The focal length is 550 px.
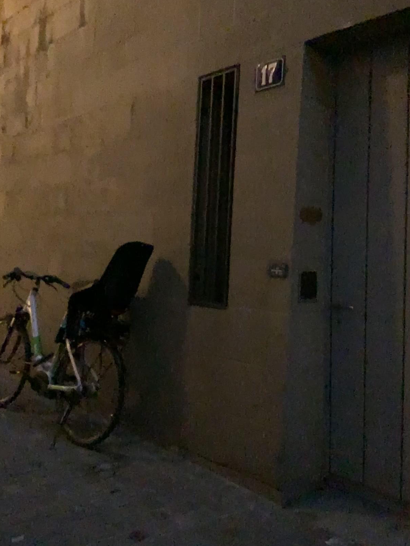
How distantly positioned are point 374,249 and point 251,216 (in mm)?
663

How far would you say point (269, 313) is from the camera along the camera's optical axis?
2.88 m

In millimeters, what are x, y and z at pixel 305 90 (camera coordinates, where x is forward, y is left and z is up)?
(2871, -531, 968)

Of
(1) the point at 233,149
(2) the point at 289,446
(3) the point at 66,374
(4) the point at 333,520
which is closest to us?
(4) the point at 333,520

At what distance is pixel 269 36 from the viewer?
2.93m

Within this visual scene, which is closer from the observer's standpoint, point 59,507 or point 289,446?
point 59,507

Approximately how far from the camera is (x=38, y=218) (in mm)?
4831

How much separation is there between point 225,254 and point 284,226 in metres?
0.45

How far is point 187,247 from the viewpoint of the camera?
3459mm

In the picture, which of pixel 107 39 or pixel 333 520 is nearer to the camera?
pixel 333 520

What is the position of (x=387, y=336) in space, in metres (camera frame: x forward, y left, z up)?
(2.73, -0.90, -0.31)

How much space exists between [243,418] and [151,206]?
152 centimetres

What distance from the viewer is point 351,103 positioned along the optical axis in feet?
9.25

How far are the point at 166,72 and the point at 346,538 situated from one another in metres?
2.87

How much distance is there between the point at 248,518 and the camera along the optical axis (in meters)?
2.66

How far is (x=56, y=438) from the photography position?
3.52 m

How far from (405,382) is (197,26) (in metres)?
2.40

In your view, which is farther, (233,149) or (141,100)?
(141,100)

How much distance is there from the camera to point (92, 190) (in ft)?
13.8

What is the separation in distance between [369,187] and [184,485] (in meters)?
1.83

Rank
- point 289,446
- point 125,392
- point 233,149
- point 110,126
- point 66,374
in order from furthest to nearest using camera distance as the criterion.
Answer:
point 110,126 > point 66,374 > point 125,392 > point 233,149 > point 289,446

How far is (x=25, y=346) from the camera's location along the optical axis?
4.03 m

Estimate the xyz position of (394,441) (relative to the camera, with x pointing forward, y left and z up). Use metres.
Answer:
(2.73, -0.92, -0.82)
